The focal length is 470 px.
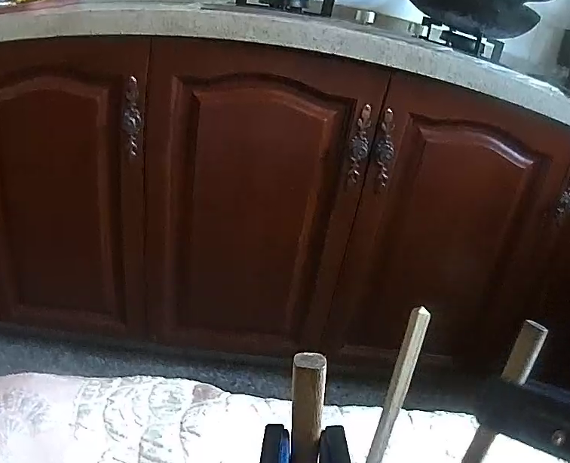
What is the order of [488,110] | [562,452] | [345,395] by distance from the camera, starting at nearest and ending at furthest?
[562,452] → [488,110] → [345,395]

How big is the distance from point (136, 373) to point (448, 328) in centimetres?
73.7

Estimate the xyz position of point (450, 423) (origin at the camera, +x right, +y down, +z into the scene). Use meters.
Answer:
(0.128, 0.143, 0.319)

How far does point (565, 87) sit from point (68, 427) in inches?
54.71

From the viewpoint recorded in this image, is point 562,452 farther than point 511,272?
No

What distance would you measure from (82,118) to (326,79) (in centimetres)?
42.8

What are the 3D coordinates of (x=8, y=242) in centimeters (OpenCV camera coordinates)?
(-59.6, -0.5, 88.4)

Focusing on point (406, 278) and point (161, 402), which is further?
point (406, 278)

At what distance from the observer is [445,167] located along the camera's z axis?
0.82m

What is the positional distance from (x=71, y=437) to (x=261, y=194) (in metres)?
0.63

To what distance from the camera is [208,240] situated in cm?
89.7

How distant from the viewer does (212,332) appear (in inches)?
39.81

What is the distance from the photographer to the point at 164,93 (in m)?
0.76

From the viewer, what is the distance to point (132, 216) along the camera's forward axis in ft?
2.85

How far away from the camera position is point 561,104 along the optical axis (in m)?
0.72

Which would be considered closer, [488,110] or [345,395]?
[488,110]

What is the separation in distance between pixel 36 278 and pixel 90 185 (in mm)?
275

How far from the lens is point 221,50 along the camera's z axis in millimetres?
723

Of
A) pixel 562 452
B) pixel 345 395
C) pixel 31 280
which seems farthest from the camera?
pixel 345 395

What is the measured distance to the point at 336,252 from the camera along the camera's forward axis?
911 mm

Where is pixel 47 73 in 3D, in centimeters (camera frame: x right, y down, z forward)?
(-41.5, -30.1, 72.3)

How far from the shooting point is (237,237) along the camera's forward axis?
895mm

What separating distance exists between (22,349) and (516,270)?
3.914 ft
